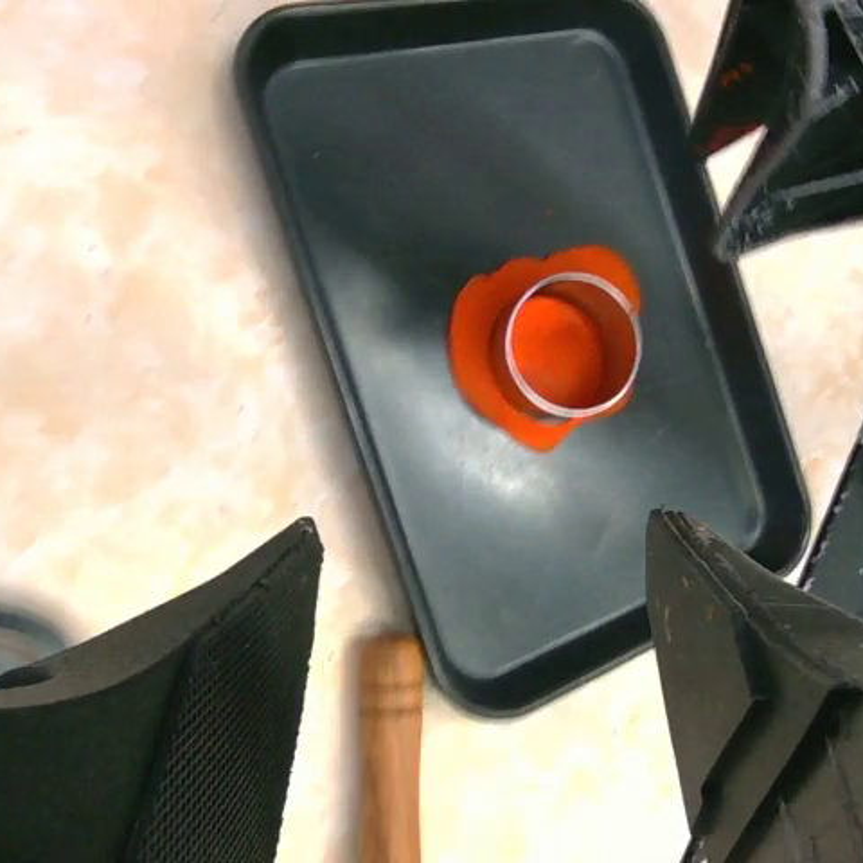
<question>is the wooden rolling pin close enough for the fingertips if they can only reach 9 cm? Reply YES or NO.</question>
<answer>NO</answer>
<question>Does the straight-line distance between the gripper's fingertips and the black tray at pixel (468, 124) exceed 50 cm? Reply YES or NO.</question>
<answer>NO</answer>
